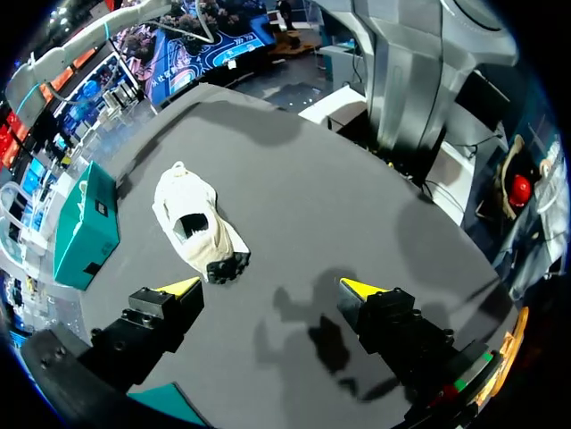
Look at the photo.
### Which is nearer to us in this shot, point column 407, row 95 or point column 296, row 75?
Point column 407, row 95

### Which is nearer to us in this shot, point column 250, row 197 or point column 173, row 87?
Point column 250, row 197

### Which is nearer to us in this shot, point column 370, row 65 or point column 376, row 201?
Point column 376, row 201

